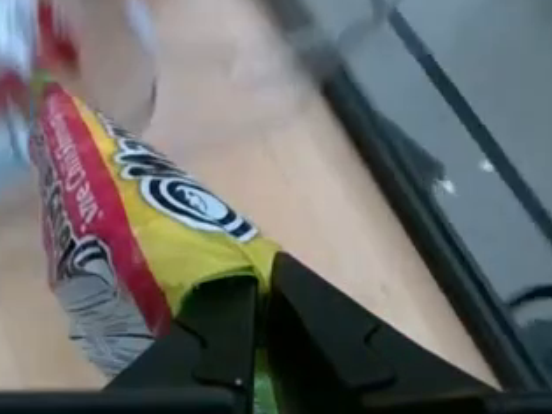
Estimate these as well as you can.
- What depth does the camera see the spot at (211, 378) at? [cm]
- 6.1 centimeters
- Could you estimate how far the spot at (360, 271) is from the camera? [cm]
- 36.5 centimeters
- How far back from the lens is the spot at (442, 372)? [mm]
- 65 millimeters
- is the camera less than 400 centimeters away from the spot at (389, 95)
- Yes
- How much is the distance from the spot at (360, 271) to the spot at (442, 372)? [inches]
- 11.9 inches
